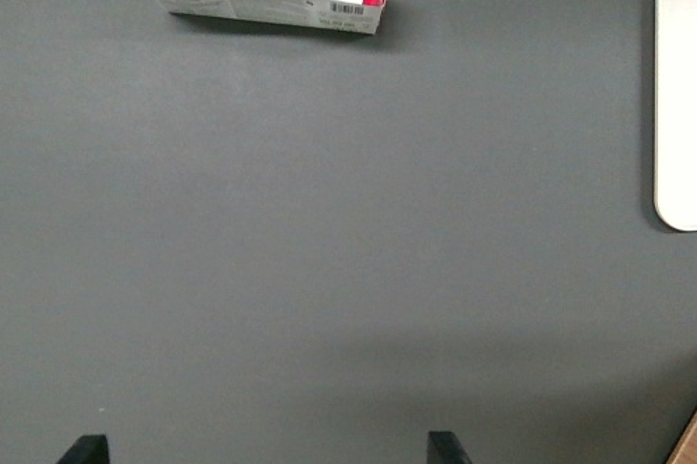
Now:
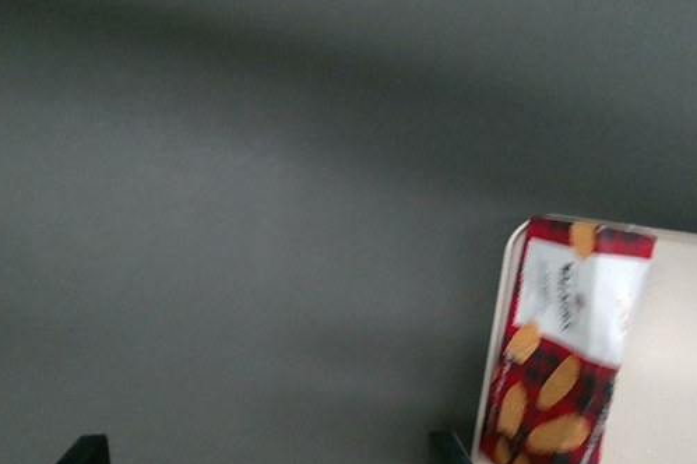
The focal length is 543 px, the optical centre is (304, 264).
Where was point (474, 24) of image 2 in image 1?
out of view
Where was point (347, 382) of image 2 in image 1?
[534, 148]
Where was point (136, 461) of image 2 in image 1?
[363, 259]
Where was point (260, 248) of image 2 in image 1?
[436, 45]
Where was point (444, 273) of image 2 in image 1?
[604, 30]
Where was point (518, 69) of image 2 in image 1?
out of view
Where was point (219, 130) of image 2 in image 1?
out of view
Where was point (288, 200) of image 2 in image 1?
out of view
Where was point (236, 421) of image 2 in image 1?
[443, 204]
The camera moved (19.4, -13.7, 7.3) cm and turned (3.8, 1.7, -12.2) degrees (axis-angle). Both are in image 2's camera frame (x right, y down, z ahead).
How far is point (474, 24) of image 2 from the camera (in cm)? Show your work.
Match in image 1: out of view, so can't triangulate
Estimated depth ≈ 46.6 cm
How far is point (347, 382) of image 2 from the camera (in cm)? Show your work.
Match in image 1: (534, 148)
Lens distortion: small
With the camera's turn undone = (534, 148) rotated by (-3.8, -1.7, 12.2) degrees = (528, 234)
Shift in x = 528 - 347 = 181 px
Pixels from centre = 528 - 304 = 224 px
Depth = (focal length · move right - pixels from centre · move ahead) / shift = (543 · 19.4 - 224 · 7.3) / 181 = (10534.2 - 1635.2) / 181 = 8899 / 181 = 49.2 cm
